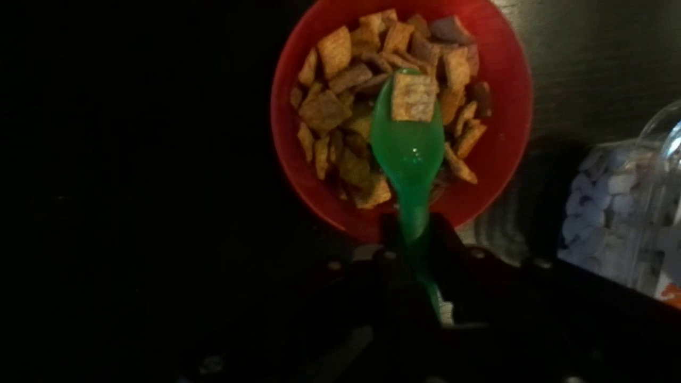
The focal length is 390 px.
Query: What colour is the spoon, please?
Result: Green.
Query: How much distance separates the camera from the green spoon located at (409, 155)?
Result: 157 mm
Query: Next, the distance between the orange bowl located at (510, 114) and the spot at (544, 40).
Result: 72 mm
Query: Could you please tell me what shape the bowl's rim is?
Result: The bowl's rim is round.
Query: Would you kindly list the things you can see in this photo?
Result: I can see a red bowl of brown cereal-like squares, a green spoon holding one of the squares, a clear container of small white pieces, and dark gripper parts over a dark surface.
